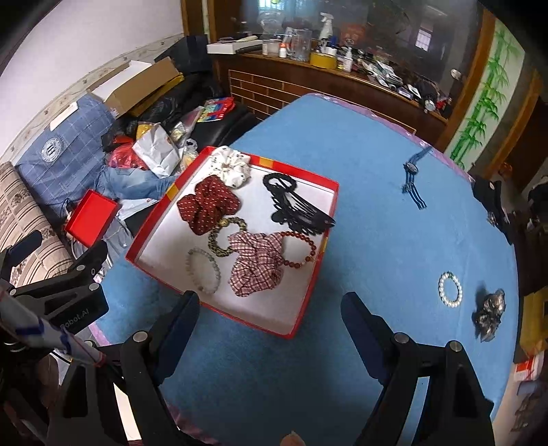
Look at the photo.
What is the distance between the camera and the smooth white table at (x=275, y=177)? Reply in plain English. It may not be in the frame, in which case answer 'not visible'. not visible
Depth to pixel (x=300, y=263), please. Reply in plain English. 295 mm from the camera.
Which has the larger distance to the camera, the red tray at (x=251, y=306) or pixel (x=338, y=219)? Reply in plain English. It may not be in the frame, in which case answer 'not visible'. That would be pixel (x=338, y=219).
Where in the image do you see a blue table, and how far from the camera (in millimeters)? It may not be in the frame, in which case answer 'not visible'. (x=377, y=137), 481 mm
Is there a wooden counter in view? Yes
